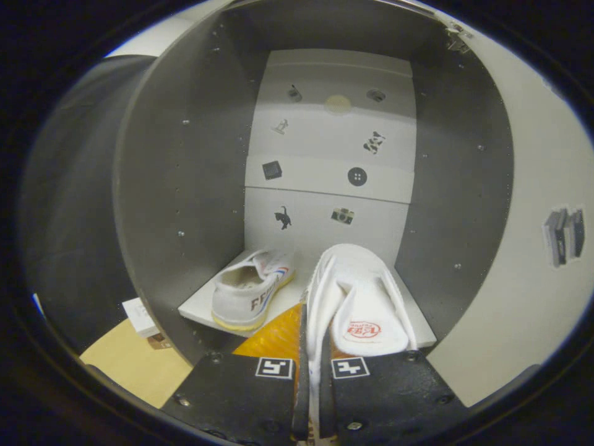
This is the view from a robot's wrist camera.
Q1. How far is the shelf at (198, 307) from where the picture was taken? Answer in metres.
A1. 0.232 m

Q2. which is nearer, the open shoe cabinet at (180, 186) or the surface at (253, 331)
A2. The surface at (253, 331)

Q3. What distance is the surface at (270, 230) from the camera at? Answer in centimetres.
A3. 43.1 cm

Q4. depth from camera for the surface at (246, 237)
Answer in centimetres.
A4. 44.5 cm

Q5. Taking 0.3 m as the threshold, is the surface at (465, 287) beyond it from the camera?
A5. No

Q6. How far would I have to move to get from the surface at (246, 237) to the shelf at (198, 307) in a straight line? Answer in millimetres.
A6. 233 mm

